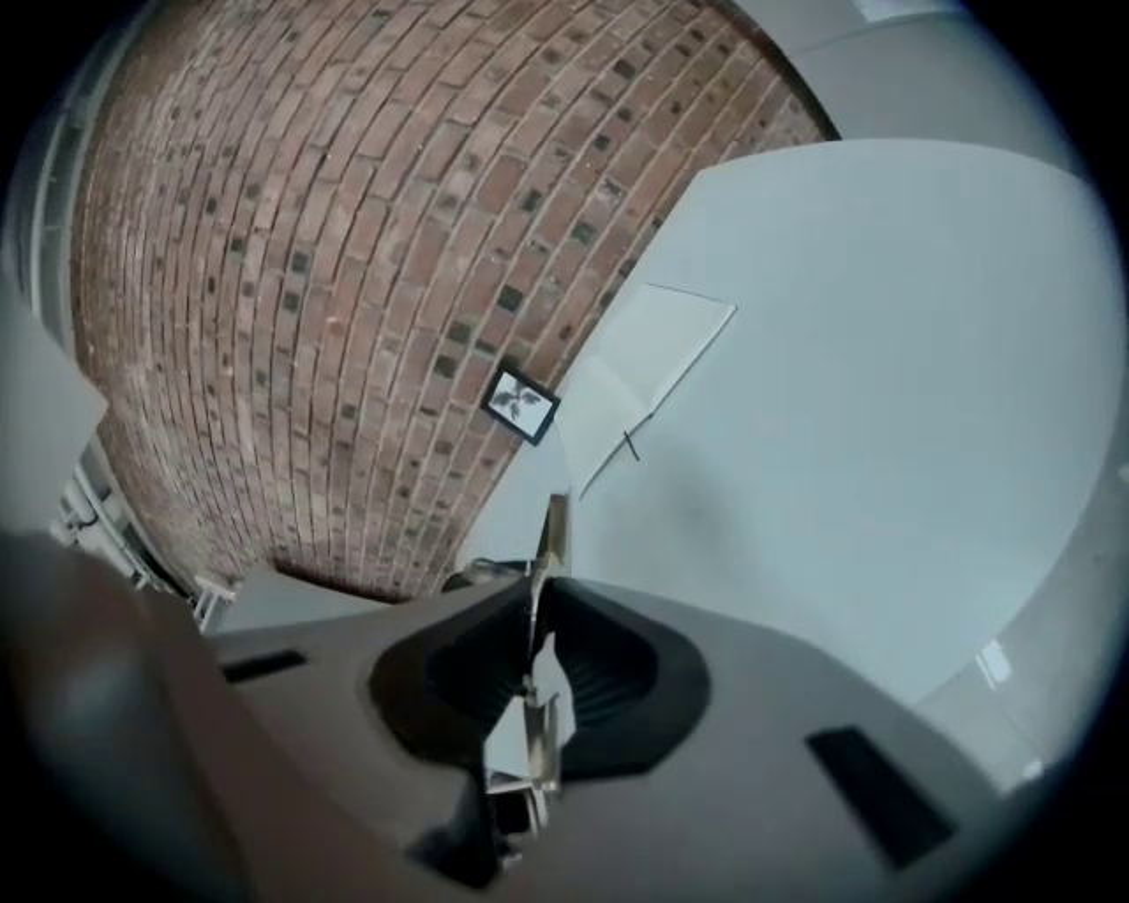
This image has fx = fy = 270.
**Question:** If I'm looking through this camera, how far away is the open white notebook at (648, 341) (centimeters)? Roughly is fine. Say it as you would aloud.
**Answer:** Thirty-three centimetres

